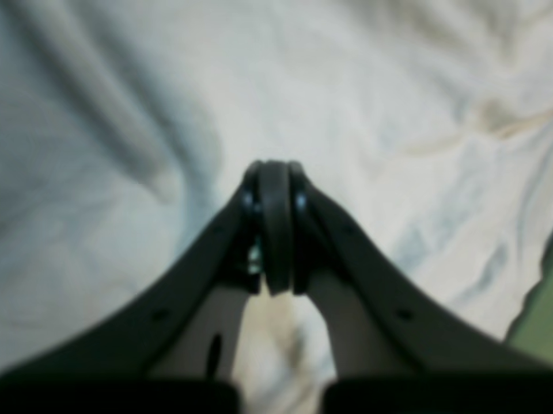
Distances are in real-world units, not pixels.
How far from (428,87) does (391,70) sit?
1.14 inches

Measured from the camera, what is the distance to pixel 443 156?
196 millimetres

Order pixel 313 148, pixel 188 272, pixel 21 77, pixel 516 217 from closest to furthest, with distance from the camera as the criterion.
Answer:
1. pixel 188 272
2. pixel 21 77
3. pixel 313 148
4. pixel 516 217

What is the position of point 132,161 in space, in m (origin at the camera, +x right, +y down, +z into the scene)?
(-0.060, -0.019, 0.134)

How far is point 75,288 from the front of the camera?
136 millimetres

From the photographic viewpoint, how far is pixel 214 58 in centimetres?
13.5

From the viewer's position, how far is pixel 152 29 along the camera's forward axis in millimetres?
125

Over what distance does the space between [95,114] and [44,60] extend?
0.023 meters

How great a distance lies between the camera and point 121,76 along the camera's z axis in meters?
0.125

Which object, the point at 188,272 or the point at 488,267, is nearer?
the point at 188,272

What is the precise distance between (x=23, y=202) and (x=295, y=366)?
16.0 cm

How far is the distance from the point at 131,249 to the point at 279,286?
0.256 feet

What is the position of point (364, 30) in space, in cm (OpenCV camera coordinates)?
(4.4, -8.8, 15.7)

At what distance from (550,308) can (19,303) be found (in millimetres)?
392

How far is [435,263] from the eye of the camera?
8.49 inches

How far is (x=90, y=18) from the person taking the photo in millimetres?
117

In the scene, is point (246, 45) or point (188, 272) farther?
point (246, 45)

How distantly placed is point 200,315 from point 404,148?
160mm

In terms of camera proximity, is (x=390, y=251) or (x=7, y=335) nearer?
(x=7, y=335)

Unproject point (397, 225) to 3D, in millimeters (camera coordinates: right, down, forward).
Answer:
(75, 11, 195)

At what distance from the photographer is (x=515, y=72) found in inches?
8.00

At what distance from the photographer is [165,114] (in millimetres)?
134

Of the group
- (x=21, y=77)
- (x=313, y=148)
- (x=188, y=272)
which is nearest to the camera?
(x=188, y=272)
